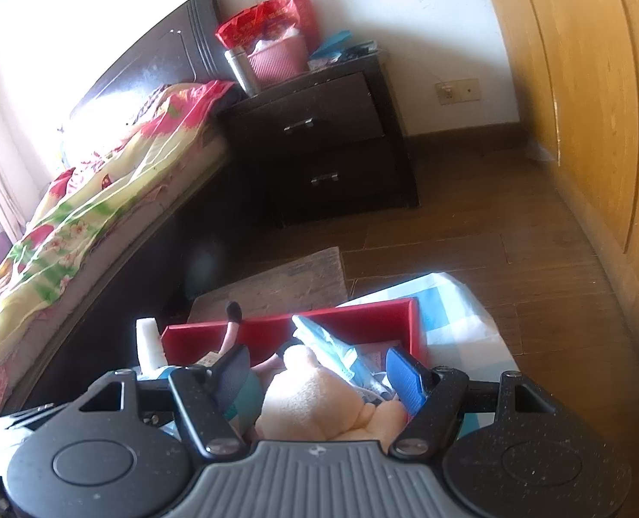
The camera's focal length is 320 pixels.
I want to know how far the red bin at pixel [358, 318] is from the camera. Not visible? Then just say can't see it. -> 26.0 cm
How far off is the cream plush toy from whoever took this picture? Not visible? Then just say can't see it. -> 17.3 cm
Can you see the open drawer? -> no
